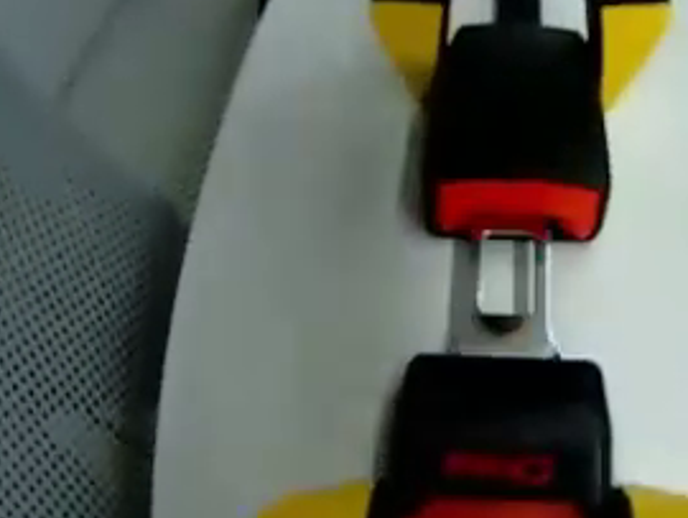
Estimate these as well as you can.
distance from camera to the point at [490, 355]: 0.13 m
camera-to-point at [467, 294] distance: 0.14 m
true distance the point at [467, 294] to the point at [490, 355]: 0.02 m
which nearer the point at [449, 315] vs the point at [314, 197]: the point at [449, 315]
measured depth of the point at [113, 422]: 0.16 m
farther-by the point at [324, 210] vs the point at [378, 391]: 0.03 m
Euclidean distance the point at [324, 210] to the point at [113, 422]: 0.10 m
